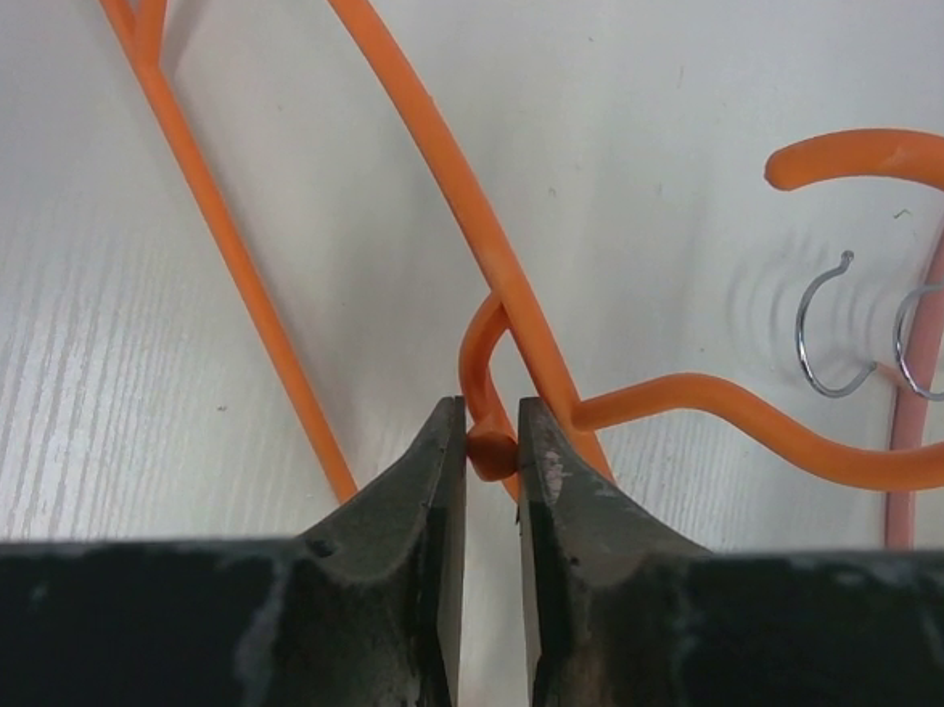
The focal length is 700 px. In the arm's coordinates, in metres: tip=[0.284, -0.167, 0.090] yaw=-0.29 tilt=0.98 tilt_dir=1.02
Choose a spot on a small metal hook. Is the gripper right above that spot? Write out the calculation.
Small metal hook: pixel (825, 277)
Going straight down, the gripper lands at: (408, 397)
Offset right in the picture ≈ 0.168 m
Offset up in the picture ≈ 0.044 m
Picture right, in the arm's axes = (cos(yaw), sin(yaw)) = (cos(-0.29), sin(-0.29)) = (0.958, -0.286)
Picture up, in the arm's axes = (-sin(yaw), cos(yaw)) = (0.286, 0.958)
Move = offset right × picture right + offset up × picture up = 0.168 × (0.958, -0.286) + 0.044 × (0.286, 0.958) = (0.174, -0.006) m
New position = tip + move = (0.284, -0.167) + (0.174, -0.006) = (0.458, -0.173) m
Distance to move = √(0.174² + (-0.006)²) = 0.174 m
Lined up (within 0.02 m)? 0.174 ≥ 0.02, so no
